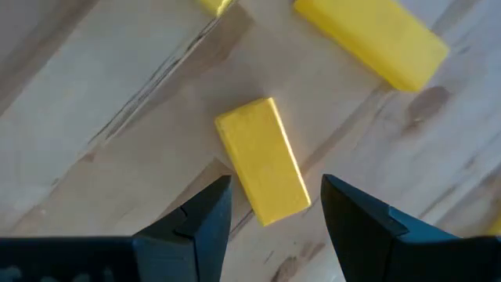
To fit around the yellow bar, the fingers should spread three centimetres.
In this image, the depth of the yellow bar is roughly twelve centimetres.
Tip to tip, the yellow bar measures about six centimetres.
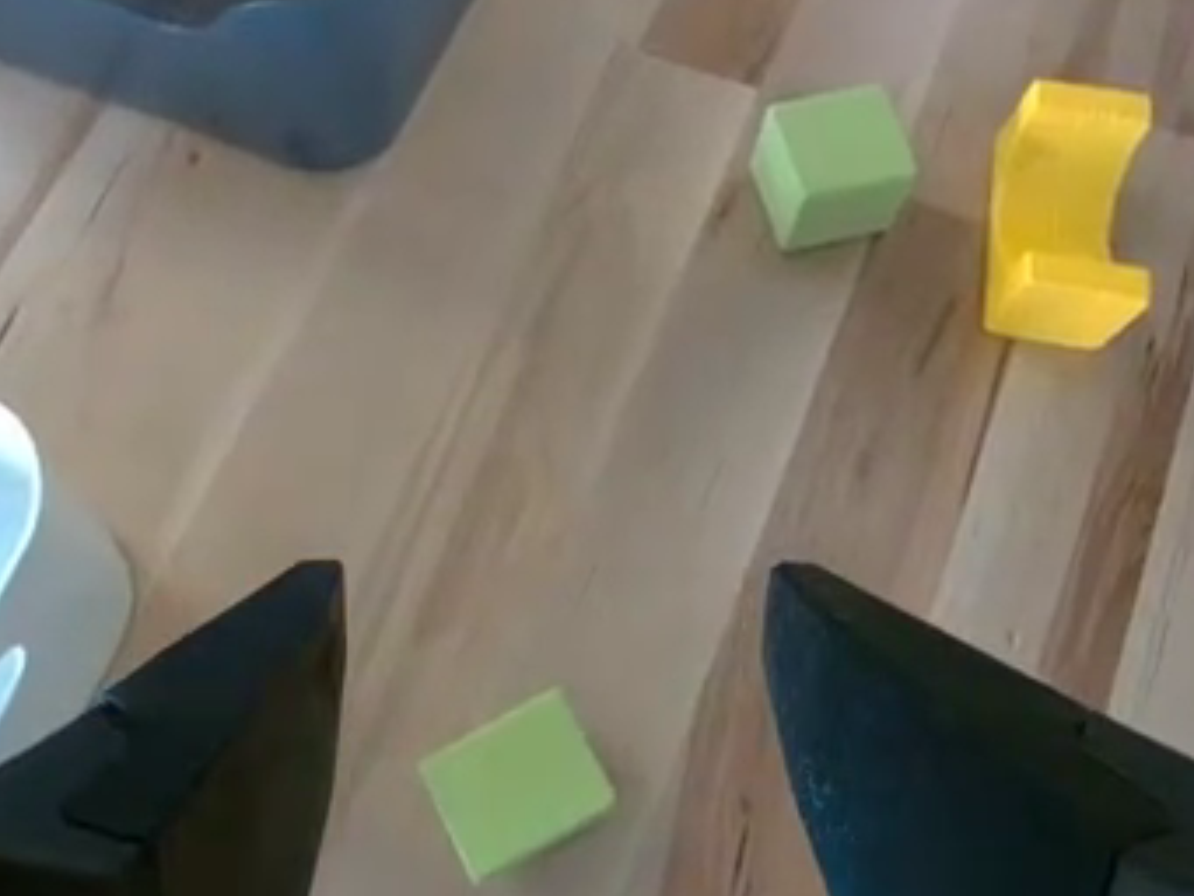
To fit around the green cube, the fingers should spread four centimetres.
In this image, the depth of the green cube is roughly twenty-five centimetres.
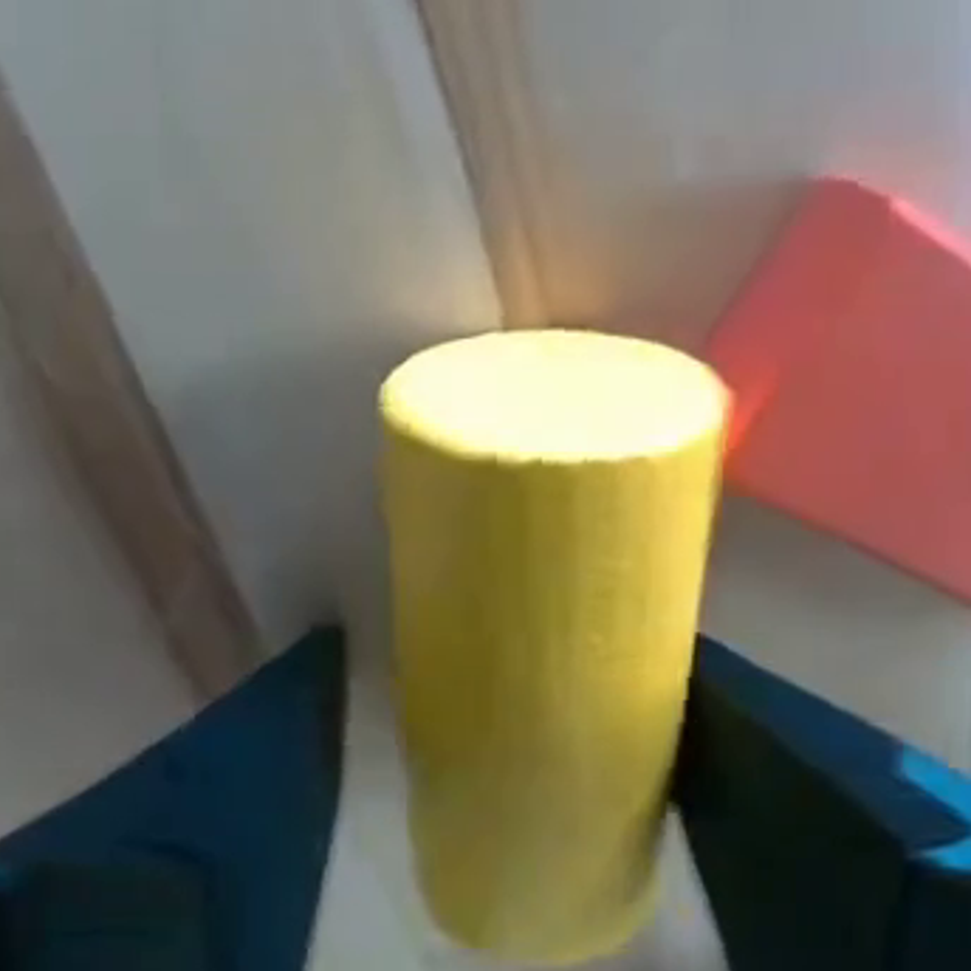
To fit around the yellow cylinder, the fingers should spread three centimetres.
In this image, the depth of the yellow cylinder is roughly seven centimetres.
